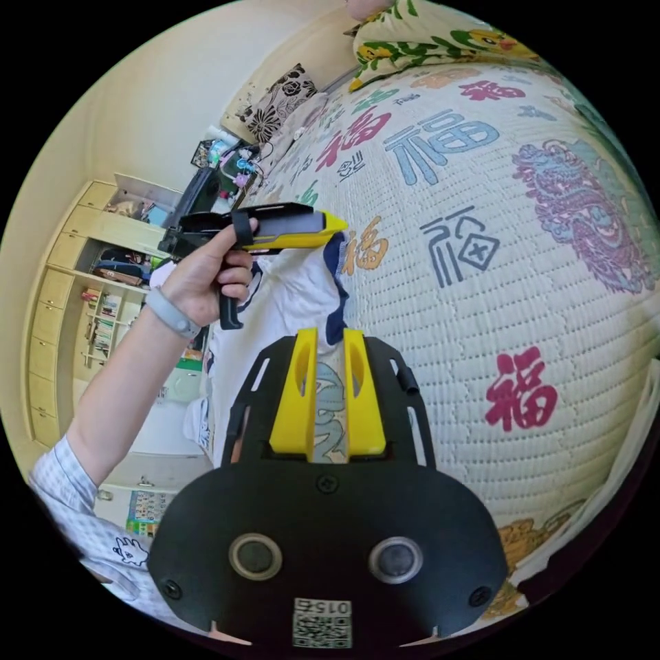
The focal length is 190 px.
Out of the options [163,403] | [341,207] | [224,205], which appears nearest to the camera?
[341,207]

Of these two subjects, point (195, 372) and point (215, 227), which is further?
point (195, 372)

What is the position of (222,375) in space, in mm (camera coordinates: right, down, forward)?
(-336, 125, 534)

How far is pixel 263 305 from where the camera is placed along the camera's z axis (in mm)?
378

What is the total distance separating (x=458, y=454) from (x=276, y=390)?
0.13 metres

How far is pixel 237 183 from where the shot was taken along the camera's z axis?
1334mm

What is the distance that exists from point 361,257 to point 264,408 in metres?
0.19

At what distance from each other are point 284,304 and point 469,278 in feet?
0.85

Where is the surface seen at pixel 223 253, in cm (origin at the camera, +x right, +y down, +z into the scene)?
(-11.8, -8.9, 18.1)

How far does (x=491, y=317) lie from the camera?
0.11 meters

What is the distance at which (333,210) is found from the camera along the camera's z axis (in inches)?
10.52

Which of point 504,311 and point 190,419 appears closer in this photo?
point 504,311

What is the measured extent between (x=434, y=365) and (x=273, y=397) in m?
0.12

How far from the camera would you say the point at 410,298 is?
0.511 feet

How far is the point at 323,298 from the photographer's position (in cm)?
23.9

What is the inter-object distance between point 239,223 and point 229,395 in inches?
16.99

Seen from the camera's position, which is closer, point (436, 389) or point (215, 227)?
point (436, 389)

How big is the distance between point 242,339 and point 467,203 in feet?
1.59

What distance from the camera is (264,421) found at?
0.07 meters

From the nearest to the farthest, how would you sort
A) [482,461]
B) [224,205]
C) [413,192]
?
[482,461] < [413,192] < [224,205]

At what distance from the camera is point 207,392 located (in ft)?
2.30

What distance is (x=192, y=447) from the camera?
91.68 inches

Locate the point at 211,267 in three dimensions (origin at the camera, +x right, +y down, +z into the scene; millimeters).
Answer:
(-128, -73, 177)
